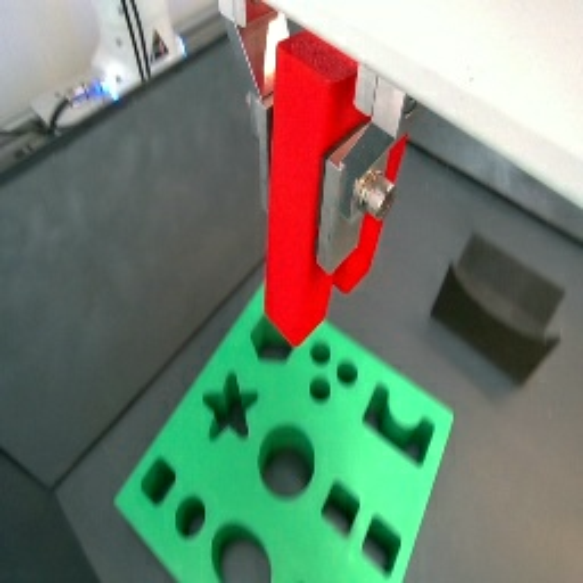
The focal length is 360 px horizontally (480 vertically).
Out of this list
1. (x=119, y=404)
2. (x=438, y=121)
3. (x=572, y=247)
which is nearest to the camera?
(x=119, y=404)

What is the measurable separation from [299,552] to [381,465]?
0.305ft

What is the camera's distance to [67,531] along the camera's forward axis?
13.42 inches

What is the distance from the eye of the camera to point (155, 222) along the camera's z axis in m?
0.418

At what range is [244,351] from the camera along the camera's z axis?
38.2 cm

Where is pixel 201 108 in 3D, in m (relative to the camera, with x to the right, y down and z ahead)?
(-0.105, -0.176, 0.449)

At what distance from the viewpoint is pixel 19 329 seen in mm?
343

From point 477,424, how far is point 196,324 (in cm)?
33.8

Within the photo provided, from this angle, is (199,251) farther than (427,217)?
No

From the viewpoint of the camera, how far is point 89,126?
378 millimetres

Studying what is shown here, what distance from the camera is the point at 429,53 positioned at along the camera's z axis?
2.93 inches

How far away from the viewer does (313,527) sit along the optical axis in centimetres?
30.2

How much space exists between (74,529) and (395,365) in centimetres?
36.7

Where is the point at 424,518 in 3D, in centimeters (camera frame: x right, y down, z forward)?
(13.8, 16.6, 35.0)

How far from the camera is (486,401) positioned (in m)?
0.405

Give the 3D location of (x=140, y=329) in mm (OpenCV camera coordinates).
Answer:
(-167, 30, 410)

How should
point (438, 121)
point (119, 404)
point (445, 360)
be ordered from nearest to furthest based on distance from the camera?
point (119, 404) → point (445, 360) → point (438, 121)

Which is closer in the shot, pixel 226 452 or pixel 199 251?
pixel 226 452

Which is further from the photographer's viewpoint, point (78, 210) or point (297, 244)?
point (78, 210)

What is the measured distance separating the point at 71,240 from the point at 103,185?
0.182 ft

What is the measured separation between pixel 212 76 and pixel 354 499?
1.332 feet

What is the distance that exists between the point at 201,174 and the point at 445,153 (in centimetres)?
40.5

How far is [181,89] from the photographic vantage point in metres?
0.434
